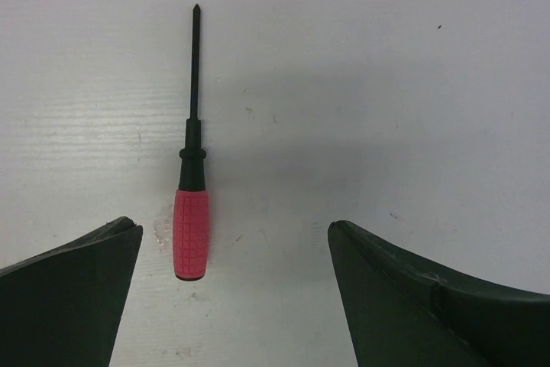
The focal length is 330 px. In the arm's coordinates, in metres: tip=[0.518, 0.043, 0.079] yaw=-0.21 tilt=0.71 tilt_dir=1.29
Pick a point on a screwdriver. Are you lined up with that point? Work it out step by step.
Screwdriver: pixel (191, 195)
Spot straight below the gripper: (228, 195)
Gap right in the image: about -0.022 m
Gap up in the image: about 0.003 m
Image right, in the arm's axes = (cos(yaw), sin(yaw)) = (cos(-0.21), sin(-0.21)) = (0.978, -0.208)
Image up, in the arm's axes = (-sin(yaw), cos(yaw)) = (0.208, 0.978)
Move = gap right * image right + gap up * image up = -0.022 * (0.978, -0.208) + 0.003 * (0.208, 0.978) = (-0.021, 0.008) m
Goal = tip + move = (0.518, 0.043) + (-0.021, 0.008) = (0.497, 0.051) m
Distance to move = sqrt((-0.021)^2 + 0.008^2) = 0.022 m
Lined up (within 0.02 m)? 0.022 >= 0.02, so no
